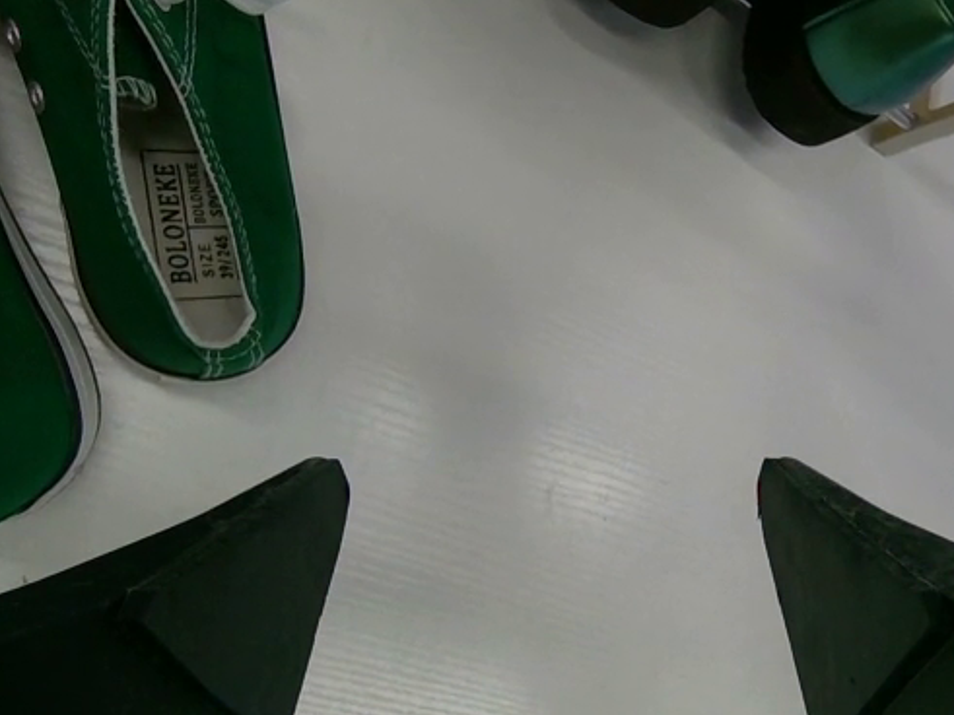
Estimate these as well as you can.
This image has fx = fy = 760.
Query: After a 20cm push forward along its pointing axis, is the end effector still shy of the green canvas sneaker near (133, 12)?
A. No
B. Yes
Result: A
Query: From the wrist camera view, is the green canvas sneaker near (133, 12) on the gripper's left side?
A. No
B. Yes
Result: B
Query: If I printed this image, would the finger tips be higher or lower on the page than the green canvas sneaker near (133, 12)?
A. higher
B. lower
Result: B
